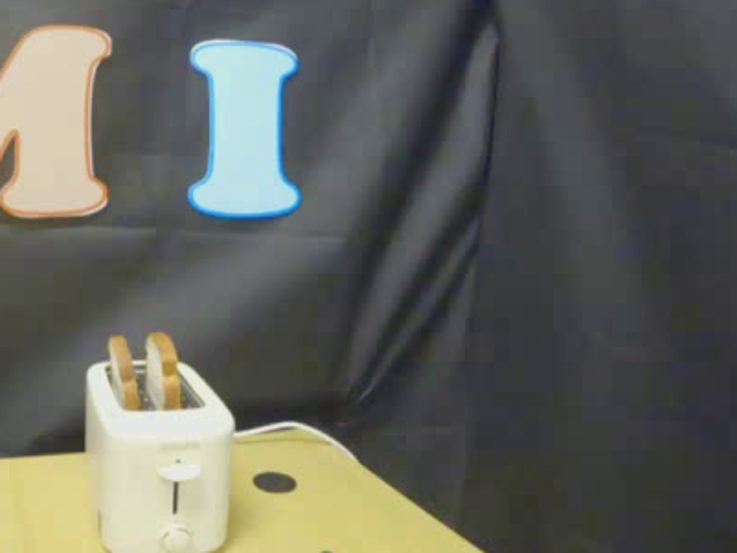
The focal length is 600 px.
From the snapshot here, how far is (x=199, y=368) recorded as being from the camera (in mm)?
835

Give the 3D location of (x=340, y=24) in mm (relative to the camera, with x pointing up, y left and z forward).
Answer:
(488, 14, 943)

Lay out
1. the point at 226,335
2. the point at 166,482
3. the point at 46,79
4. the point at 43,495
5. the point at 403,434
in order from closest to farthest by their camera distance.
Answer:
1. the point at 166,482
2. the point at 43,495
3. the point at 46,79
4. the point at 226,335
5. the point at 403,434

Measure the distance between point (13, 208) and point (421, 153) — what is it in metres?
0.668

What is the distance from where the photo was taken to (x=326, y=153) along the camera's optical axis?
93.5cm

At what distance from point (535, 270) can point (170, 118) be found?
0.671 metres

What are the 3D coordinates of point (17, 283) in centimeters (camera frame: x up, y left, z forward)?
(-0.4, 46.5, 69.3)

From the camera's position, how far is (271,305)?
88.6cm

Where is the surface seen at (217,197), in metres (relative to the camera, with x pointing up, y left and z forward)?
(0.134, 0.216, 0.845)

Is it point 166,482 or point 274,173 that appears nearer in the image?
point 166,482

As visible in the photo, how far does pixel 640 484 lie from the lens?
85.9cm

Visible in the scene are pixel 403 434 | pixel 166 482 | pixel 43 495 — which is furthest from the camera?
pixel 403 434

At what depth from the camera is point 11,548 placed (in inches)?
17.20

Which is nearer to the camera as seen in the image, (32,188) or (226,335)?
(32,188)

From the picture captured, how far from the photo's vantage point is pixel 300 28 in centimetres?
90.0

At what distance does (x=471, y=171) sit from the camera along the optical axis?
106.2 cm

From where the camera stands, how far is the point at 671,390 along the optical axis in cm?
85.4

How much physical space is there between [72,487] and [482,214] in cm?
87.2

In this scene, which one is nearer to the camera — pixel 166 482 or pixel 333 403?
pixel 166 482

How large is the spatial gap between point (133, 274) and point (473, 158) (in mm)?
643

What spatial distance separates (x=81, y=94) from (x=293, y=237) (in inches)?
15.54

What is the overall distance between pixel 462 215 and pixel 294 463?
1.897ft

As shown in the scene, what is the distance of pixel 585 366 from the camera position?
0.960 m
